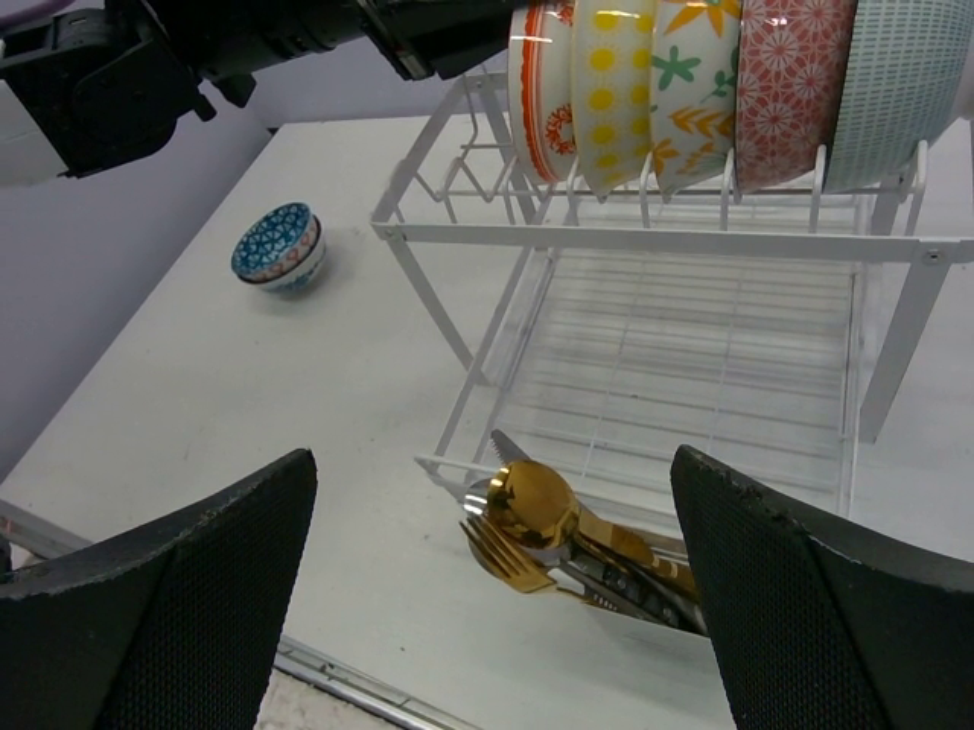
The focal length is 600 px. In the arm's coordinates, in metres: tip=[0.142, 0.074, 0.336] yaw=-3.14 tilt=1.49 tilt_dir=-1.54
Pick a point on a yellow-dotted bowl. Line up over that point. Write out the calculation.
Yellow-dotted bowl: at (614, 29)
Going straight down, the gripper lands at: (651, 663)
Offset right in the picture: about 0.050 m (as if seen from straight overhead; perspective puts the point's pixel left of the landing spot)
Offset up in the picture: about 0.188 m
Picture right, in the arm's axes = (cos(yaw), sin(yaw)) = (cos(-3.14), sin(-3.14)) = (-1.000, -0.002)
Picture up, in the arm's axes = (-sin(yaw), cos(yaw)) = (0.002, -1.000)
Move = offset right * picture right + offset up * picture up = 0.050 * (-1.000, -0.002) + 0.188 * (0.002, -1.000) = (-0.050, -0.188) m
Goal = tip + move = (0.142, 0.074) + (-0.050, -0.188) = (0.092, -0.114) m
Distance to move = sqrt((-0.050)^2 + (-0.188)^2) = 0.195 m
Lined up to begin with (within 0.02 m)? 0.195 >= 0.02, so no
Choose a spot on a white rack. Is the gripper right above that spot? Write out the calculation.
White rack: at (655, 327)
Going straight down, the gripper lands at: (651, 663)
Offset right in the picture: about 0.042 m
Offset up in the picture: about 0.282 m
Picture right, in the arm's axes = (cos(yaw), sin(yaw)) = (cos(-3.14), sin(-3.14)) = (-1.000, -0.002)
Picture up, in the arm's axes = (-sin(yaw), cos(yaw)) = (0.002, -1.000)
Move = offset right * picture right + offset up * picture up = 0.042 * (-1.000, -0.002) + 0.282 * (0.002, -1.000) = (-0.041, -0.282) m
Goal = tip + move = (0.142, 0.074) + (-0.041, -0.282) = (0.101, -0.208) m
Distance to move = sqrt((-0.041)^2 + (-0.282)^2) = 0.285 m
Lined up (within 0.02 m)? 0.285 >= 0.02, so no
